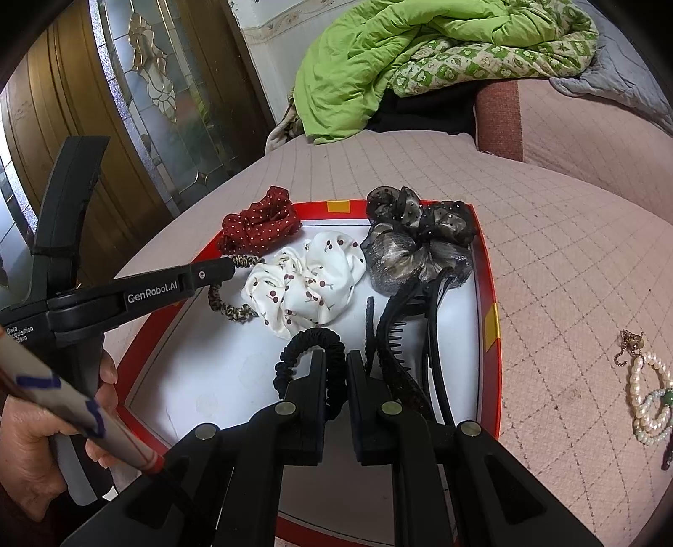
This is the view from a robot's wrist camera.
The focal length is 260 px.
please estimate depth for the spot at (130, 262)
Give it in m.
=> Maybe 0.433 m.
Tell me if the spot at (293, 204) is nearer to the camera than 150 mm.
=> no
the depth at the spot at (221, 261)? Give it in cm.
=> Somewhere near 18.4 cm.
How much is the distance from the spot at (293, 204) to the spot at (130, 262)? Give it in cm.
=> The distance is about 42.6 cm.
